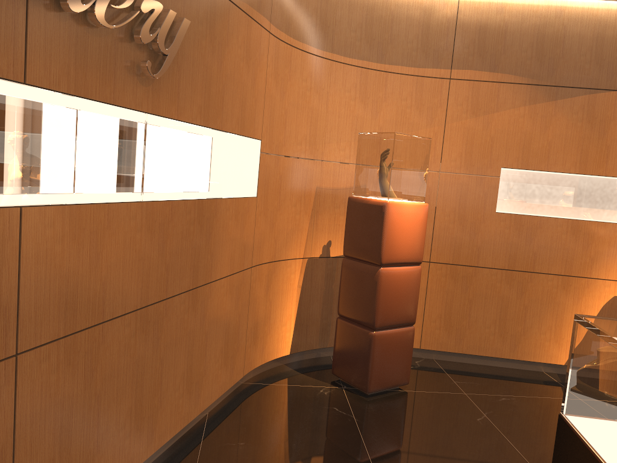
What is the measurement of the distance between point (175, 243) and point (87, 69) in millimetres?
1037

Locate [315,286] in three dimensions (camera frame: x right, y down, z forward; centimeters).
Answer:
(6, 48, 467)

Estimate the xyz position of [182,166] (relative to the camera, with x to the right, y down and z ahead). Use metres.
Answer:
(-0.66, -0.34, 2.80)

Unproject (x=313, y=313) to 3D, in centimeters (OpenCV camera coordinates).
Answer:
(5, 72, 470)

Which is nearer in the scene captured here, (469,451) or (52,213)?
(52,213)

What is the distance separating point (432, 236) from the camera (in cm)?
494

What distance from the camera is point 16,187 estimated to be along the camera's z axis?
177cm

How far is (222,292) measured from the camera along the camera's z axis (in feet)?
11.3

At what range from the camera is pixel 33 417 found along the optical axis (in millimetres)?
1958

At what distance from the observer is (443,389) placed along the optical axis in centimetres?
435

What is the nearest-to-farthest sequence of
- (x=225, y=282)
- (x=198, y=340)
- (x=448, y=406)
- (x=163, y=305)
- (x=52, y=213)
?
(x=52, y=213)
(x=163, y=305)
(x=198, y=340)
(x=225, y=282)
(x=448, y=406)

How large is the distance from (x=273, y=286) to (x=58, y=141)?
2542mm

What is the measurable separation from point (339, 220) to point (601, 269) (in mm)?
2405

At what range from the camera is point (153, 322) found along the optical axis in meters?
2.68

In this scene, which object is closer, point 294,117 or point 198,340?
point 198,340

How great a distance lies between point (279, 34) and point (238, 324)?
2.10 m

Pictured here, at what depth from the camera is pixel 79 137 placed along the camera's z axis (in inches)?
79.9

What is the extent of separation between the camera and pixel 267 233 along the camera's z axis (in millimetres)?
4082

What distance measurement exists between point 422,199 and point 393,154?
18.9 inches

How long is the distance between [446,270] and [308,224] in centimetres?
141

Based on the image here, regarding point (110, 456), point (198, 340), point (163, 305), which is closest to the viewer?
point (110, 456)

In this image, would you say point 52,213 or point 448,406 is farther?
point 448,406

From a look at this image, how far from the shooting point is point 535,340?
4.93 metres
